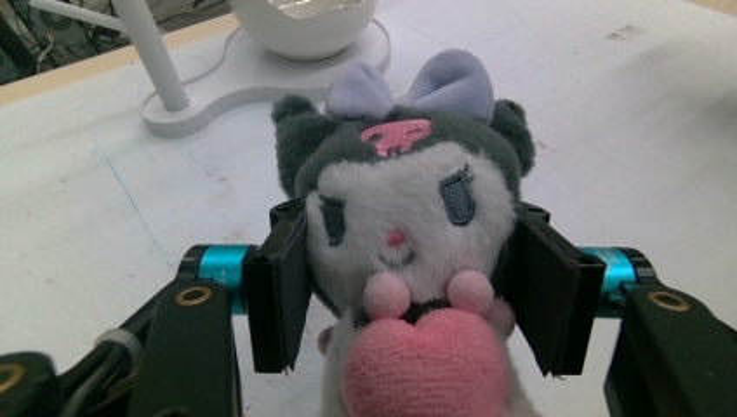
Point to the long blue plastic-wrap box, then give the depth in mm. No long blue plastic-wrap box in this image
Find the plush toy. Give the pixel, then the depth in mm. x=400, y=235, 81 mm
Is the spot at pixel x=376, y=185 or is the spot at pixel x=49, y=136 the farther one from the camera? spot at pixel x=49, y=136
